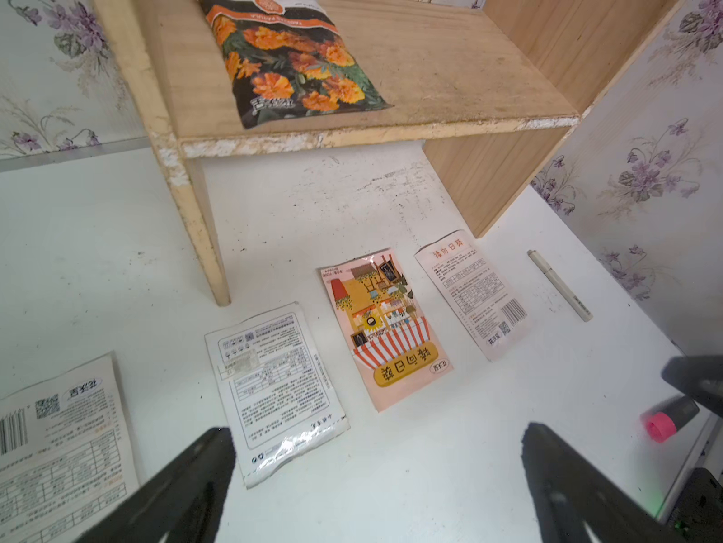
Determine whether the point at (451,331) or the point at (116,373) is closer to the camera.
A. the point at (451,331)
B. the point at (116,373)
B.
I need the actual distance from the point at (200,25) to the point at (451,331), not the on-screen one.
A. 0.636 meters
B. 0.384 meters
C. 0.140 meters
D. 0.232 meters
B.
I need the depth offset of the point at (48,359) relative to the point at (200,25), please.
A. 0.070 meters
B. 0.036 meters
A.
